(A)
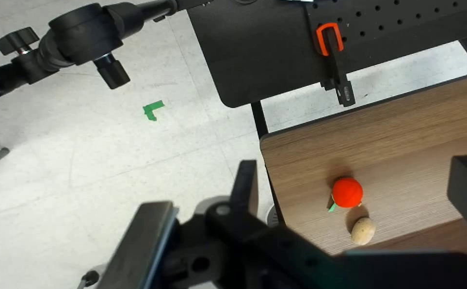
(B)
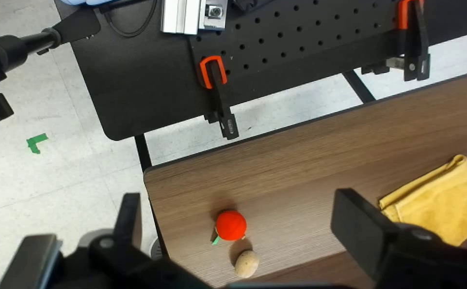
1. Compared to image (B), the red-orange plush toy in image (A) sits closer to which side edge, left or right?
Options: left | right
right
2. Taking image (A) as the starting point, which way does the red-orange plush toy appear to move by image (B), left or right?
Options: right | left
left
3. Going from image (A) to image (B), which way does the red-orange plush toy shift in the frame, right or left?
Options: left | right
left
